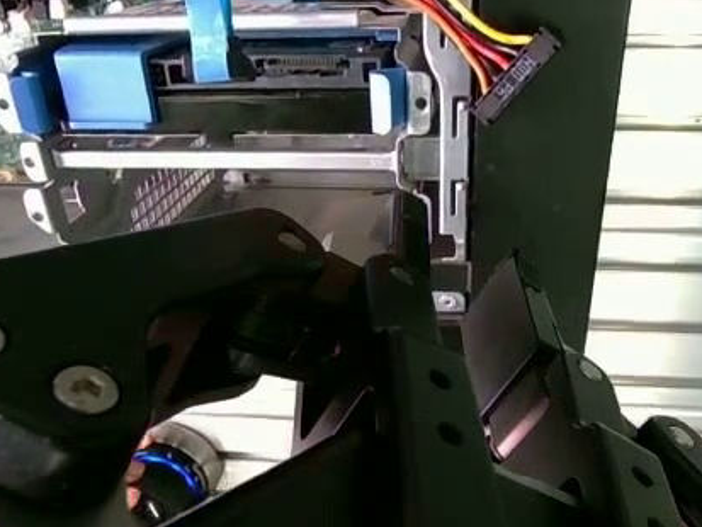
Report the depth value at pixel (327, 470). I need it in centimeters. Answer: ~7.9cm
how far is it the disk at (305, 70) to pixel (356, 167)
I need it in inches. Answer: ~1.2in
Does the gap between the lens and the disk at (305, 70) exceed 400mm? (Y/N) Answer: N
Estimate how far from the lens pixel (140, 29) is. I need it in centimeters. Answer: ~20.3cm
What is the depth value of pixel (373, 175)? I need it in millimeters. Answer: ~360mm
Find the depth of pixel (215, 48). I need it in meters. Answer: ~0.154m
